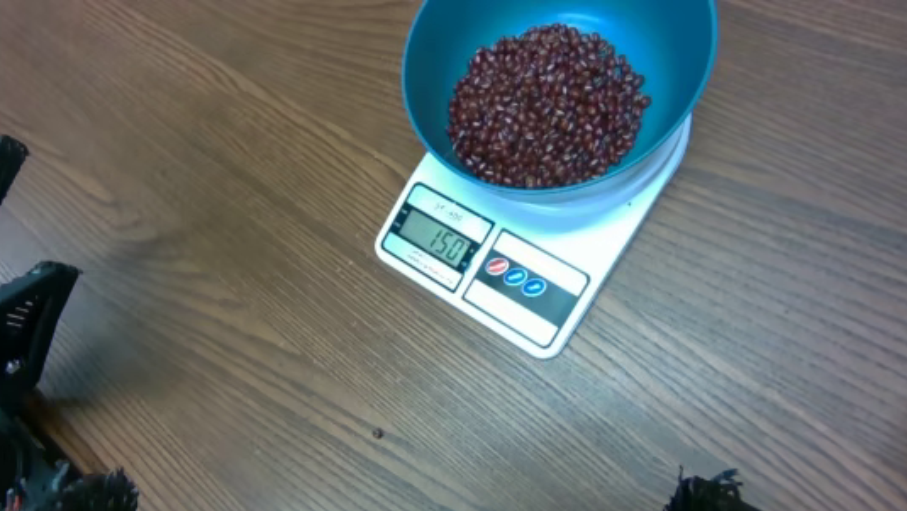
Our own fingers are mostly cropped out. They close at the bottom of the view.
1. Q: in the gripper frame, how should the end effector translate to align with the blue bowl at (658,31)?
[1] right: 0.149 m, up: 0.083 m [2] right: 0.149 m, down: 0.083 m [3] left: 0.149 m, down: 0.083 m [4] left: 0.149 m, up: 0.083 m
[1] right: 0.149 m, up: 0.083 m
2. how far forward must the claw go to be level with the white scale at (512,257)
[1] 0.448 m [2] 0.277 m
[2] 0.277 m
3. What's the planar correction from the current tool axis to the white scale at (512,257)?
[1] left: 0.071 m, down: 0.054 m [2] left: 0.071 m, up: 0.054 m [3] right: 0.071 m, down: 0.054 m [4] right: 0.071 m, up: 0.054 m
[3] right: 0.071 m, down: 0.054 m
